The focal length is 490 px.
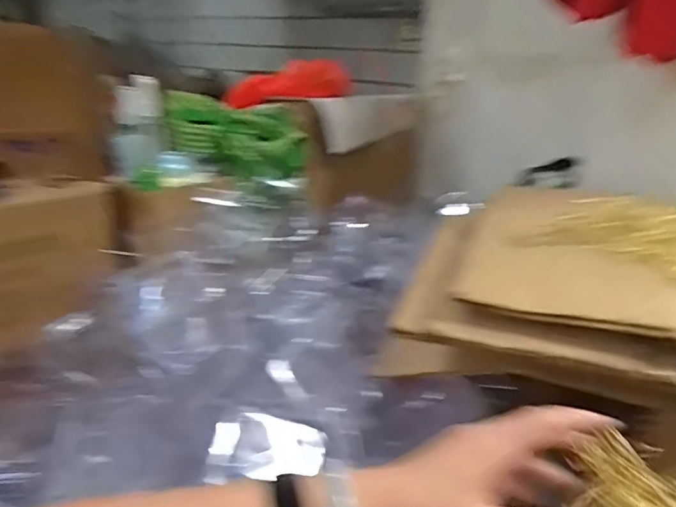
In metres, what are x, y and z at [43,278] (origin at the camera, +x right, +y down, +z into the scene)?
(-0.355, 0.030, 0.585)

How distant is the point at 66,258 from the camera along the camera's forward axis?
57.8 centimetres

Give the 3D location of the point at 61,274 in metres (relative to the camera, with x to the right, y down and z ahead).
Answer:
(-0.334, 0.026, 0.587)

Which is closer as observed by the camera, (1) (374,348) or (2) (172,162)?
(1) (374,348)

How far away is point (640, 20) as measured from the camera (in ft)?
1.830

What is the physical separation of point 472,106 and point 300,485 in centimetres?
90.1

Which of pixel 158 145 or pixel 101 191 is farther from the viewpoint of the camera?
pixel 158 145

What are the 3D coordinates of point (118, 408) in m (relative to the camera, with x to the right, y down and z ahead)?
(-0.221, 0.157, 0.490)

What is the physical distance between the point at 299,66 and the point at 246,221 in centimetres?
40.4

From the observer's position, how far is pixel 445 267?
523 millimetres

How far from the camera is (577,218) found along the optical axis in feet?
1.891

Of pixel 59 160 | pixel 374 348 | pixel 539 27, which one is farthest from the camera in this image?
pixel 539 27

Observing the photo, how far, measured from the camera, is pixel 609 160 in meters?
0.739

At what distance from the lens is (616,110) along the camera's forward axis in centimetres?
68.9

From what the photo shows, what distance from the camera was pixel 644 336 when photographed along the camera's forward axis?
0.385 m

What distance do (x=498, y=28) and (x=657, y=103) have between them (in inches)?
14.23

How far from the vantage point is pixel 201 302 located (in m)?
0.580

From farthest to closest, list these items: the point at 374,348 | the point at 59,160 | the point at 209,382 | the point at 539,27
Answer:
the point at 539,27 → the point at 59,160 → the point at 374,348 → the point at 209,382

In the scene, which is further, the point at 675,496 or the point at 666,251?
the point at 666,251

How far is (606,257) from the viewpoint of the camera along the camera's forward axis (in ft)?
1.616

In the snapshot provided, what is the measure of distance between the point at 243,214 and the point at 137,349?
0.211m

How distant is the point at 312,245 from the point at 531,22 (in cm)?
61.3

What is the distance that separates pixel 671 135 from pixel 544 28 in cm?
32.4
